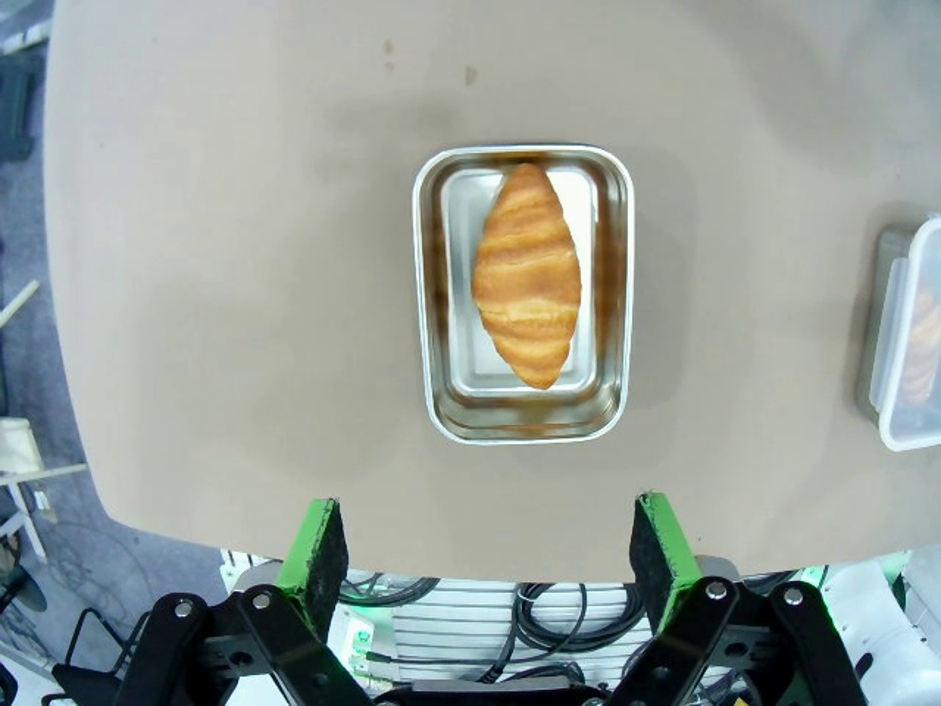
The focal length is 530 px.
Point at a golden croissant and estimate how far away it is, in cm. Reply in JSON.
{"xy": [527, 283], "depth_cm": 31.2}
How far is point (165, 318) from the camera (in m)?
0.380
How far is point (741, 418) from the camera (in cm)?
39.0
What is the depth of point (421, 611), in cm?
65.0
